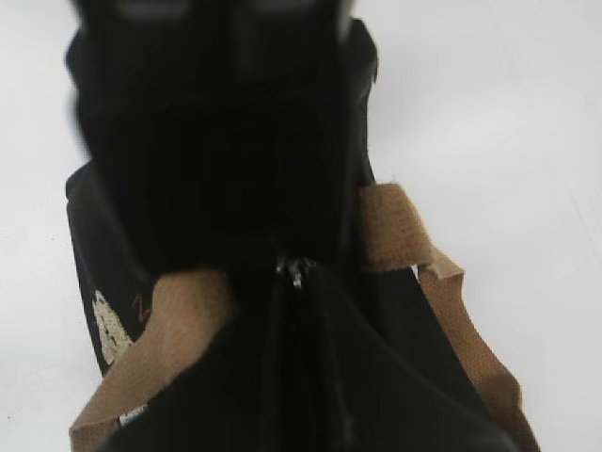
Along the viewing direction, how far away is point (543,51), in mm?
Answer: 364 mm.
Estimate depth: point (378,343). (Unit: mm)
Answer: 84 mm.
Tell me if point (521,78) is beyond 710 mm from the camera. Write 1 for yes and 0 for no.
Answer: 0
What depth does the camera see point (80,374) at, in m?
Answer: 0.257 m.
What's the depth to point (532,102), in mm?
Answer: 355 mm.
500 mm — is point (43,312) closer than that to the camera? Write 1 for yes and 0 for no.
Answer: 1
